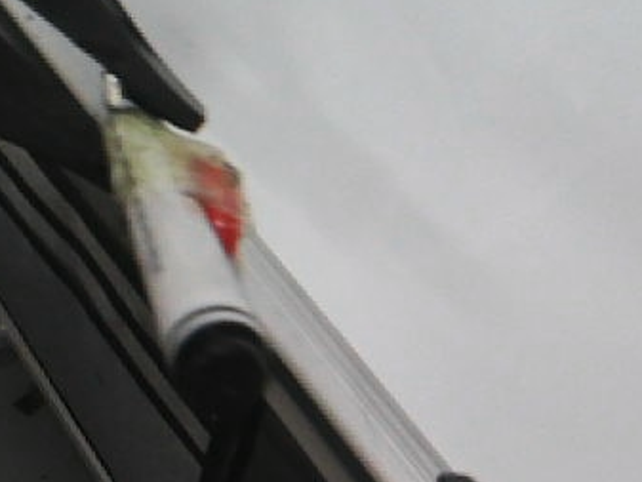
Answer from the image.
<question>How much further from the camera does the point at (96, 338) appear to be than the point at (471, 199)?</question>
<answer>11.4 inches</answer>
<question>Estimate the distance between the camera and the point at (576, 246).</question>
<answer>10.0 inches</answer>
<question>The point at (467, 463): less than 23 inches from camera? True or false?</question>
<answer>True</answer>
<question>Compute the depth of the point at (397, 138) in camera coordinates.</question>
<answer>11.1 inches</answer>
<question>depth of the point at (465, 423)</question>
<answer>10.4 inches</answer>
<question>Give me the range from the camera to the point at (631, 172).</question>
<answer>9.8 inches</answer>
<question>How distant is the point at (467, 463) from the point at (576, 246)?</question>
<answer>2.6 inches</answer>
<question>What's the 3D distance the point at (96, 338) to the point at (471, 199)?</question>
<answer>13.7 inches</answer>
